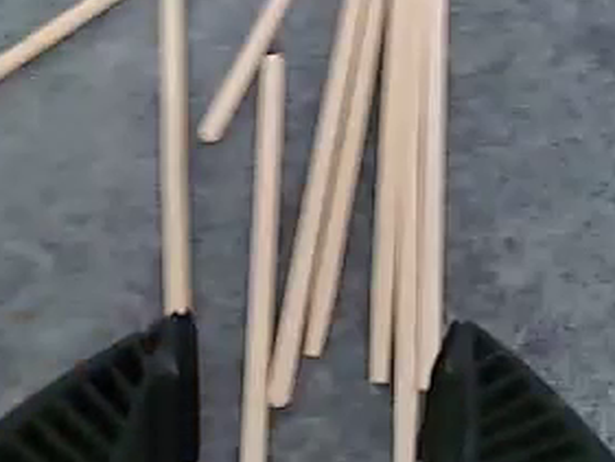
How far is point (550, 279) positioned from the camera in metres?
0.261

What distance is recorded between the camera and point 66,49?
11.56 inches

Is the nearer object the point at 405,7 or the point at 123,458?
the point at 123,458

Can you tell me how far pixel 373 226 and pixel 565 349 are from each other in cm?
5.8

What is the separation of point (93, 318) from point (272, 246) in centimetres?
5.2

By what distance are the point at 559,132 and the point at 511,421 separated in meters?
0.174

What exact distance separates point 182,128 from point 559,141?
10.5 centimetres

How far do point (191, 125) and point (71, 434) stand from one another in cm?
17.9

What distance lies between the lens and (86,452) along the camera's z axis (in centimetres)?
10.9

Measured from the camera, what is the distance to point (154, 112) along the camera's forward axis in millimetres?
285

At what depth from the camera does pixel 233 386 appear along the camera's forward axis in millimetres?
256

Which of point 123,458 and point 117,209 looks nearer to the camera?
point 123,458

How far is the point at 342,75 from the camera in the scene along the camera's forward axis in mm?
280

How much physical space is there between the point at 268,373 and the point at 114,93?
0.096 meters

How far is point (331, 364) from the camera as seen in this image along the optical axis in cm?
25.6

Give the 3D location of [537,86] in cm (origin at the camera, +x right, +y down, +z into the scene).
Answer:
(6.5, -4.1, 28.1)

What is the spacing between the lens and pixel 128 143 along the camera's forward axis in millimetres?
281

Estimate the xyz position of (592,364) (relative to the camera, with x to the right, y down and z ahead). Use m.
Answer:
(0.071, 0.033, 0.253)

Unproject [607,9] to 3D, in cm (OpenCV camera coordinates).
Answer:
(8.7, -6.4, 28.8)

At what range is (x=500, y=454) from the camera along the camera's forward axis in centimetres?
10.9
